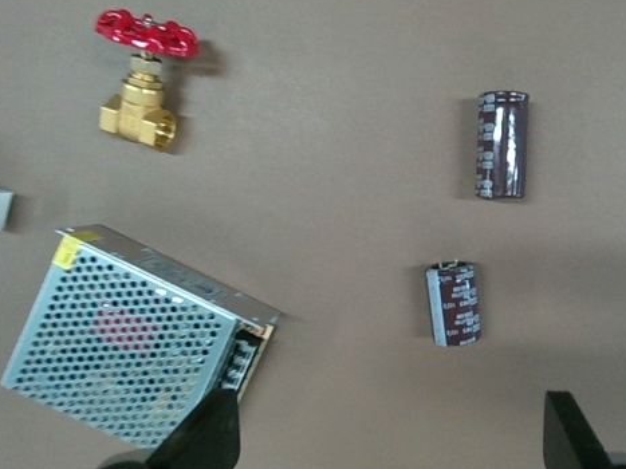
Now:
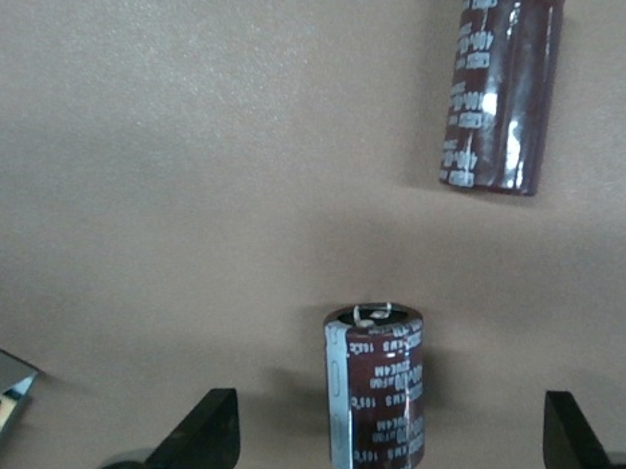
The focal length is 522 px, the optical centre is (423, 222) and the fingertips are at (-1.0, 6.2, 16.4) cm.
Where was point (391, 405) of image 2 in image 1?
[462, 306]
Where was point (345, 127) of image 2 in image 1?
[424, 172]
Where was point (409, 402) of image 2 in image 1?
[471, 305]
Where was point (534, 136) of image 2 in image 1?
[520, 169]
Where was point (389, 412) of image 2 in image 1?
[461, 309]
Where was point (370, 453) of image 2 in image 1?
[454, 331]
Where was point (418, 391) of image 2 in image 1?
[475, 300]
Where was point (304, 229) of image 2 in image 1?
[408, 226]
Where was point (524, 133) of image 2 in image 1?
[515, 168]
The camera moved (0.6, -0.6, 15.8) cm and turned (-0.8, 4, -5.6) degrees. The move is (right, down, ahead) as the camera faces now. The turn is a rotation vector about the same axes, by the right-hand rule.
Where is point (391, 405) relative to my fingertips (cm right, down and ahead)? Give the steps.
Match in image 1: (462, 306)
Lens distortion: small
Corrected for the turn = (462, 306) rotated by (0.8, -4, 5.6) degrees = (418, 300)
Shift in y = 300 - 405 = -105 px
Pixels from centre = 300 - 222 = 78 px
Depth = (focal length * move down - pixels from centre * move ahead) / shift = (522 * (-0.6) - 78 * 15.8) / (-105) = (-313.2 - 1232.4) / (-105) = -1545.6 / (-105) = 14.7 cm
Right of the camera = (x - centre x) * depth / focal length = (391 - 423) * 14.7 / 522 = -0.9 cm
Down from the camera = (y - centre y) * depth / focal length = (405 - 222) * 14.7 / 522 = 5.2 cm
From the fingertips = (right, down, depth) - fingertips = (-0.9, 5.2, 14.7) - (-1.0, 6.2, 16.4) = (0.1, -1.0, -1.7) cm
Between the fingers? maybe
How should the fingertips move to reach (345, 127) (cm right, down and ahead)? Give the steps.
Match in image 1: (424, 172)
Lens distortion: small
Corrected for the turn = (424, 172) rotated by (0.8, -4, 5.6) degrees = (393, 163)
Shift in x = 393 - 345 = 48 px
Pixels from centre = 393 - 423 = -30 px
Depth = (focal length * move right - pixels from centre * move ahead) / shift = (522 * 0.6 - (-30) * 15.8) / 48 = (313.2 - (-474)) / 48 = 787.2 / 48 = 16.4 cm
Right of the camera = (x - centre x) * depth / focal length = (345 - 423) * 16.4 / 522 = -2.5 cm
Down from the camera = (y - centre y) * depth / focal length = (127 - 222) * 16.4 / 522 = -3.0 cm
From the fingertips = (right, down, depth) - fingertips = (-2.5, -3.0, 16.4) - (-1.0, 6.2, 16.4) = (-1.5, -9.2, 0.0) cm
Between the fingers? no
